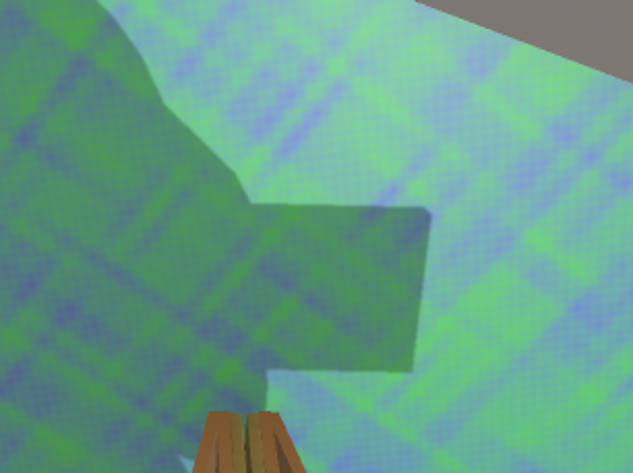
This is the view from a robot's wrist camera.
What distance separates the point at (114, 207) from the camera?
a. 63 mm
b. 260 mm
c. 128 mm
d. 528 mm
c
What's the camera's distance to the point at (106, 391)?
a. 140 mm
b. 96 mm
a
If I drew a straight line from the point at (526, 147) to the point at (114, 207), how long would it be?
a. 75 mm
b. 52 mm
b
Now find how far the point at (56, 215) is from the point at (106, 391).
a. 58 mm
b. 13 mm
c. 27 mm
c
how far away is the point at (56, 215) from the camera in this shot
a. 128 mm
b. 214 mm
a
